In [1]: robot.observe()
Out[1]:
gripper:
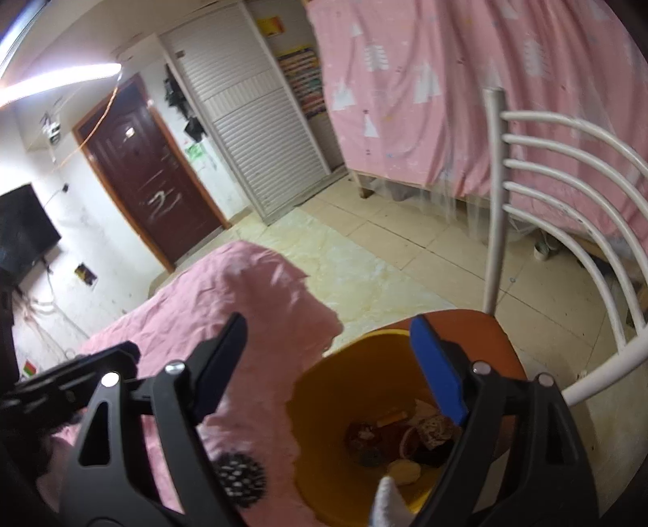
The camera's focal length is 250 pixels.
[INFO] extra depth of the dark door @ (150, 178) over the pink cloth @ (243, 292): 168.6 centimeters.
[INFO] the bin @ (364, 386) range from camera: 33.5 centimeters.
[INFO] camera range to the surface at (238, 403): 17.3 centimeters.
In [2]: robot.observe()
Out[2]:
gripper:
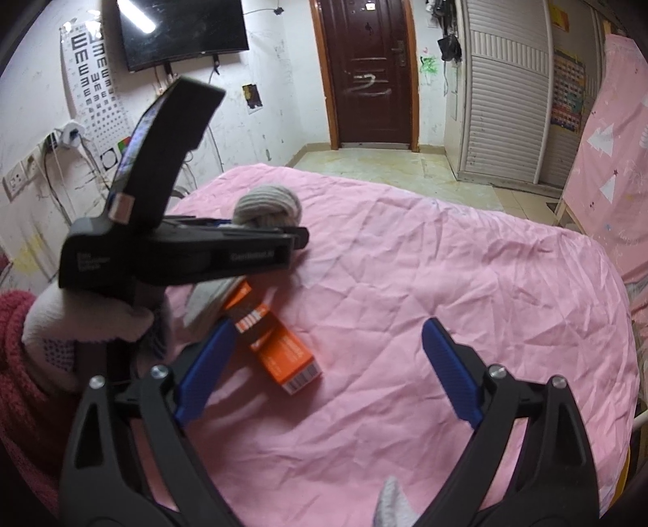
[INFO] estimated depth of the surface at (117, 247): 7.6 centimeters.
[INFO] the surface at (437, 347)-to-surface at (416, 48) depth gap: 144.5 centimeters.
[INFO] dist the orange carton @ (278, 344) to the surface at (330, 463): 7.1 centimeters.
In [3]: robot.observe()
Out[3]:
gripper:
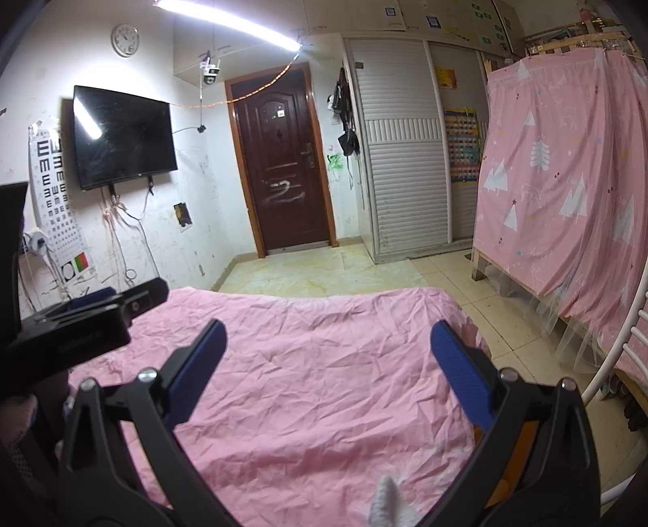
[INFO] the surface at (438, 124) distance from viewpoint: 175.7 centimeters.
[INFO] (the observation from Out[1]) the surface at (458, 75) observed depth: 72.0 centimeters.
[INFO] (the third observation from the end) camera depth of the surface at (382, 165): 139.1 centimeters.
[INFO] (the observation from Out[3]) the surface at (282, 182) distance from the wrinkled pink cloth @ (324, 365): 250.1 centimeters.
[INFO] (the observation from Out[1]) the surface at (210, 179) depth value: 228.7 centimeters.
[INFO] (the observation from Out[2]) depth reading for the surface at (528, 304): 13.6 centimeters.
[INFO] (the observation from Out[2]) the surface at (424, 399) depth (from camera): 11.2 centimeters.
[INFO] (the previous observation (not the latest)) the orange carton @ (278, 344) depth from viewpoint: 12.6 centimeters.
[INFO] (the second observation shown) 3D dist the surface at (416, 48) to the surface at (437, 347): 247.6 centimeters.
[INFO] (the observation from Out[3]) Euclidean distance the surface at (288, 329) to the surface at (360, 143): 180.3 centimeters.
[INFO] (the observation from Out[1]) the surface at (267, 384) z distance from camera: 21.9 centimeters.
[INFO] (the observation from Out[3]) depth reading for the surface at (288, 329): 33.9 centimeters.
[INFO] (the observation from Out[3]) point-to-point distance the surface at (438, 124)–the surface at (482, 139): 53.3 centimeters.
